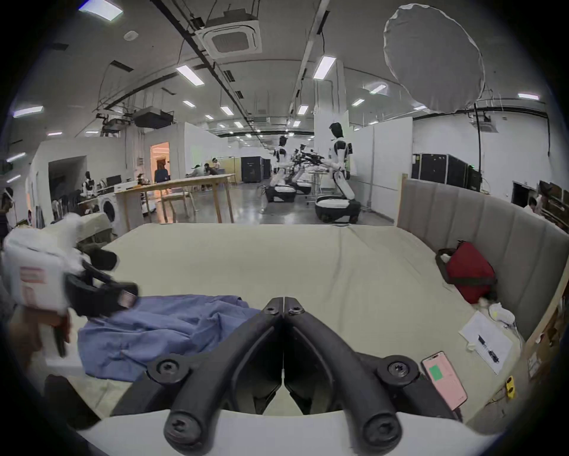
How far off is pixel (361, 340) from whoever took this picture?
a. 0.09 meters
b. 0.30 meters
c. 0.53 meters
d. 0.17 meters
b. 0.30 meters
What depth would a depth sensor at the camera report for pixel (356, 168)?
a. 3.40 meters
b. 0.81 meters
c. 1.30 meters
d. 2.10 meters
a. 3.40 meters
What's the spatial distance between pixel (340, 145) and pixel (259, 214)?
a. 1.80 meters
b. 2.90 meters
a. 1.80 meters
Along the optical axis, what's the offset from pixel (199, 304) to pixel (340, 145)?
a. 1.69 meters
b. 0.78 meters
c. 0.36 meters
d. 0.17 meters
a. 1.69 meters
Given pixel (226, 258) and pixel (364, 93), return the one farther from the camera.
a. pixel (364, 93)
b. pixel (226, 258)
a. pixel (364, 93)
